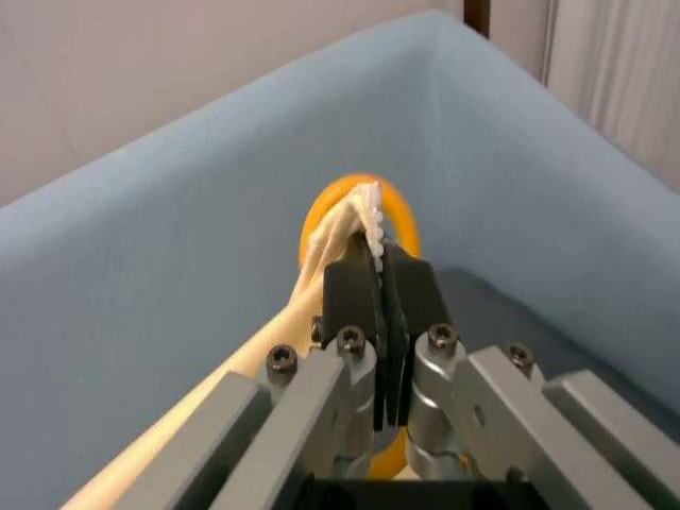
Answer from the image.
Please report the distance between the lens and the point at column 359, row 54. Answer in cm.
approximately 57.8 cm

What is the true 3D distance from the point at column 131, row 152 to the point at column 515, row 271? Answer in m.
approximately 0.625 m

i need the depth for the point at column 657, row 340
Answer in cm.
approximately 43.1 cm

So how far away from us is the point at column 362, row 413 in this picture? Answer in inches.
approximately 3.6 in

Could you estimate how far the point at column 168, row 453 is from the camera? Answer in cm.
approximately 6.3 cm

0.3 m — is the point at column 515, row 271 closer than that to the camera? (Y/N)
N

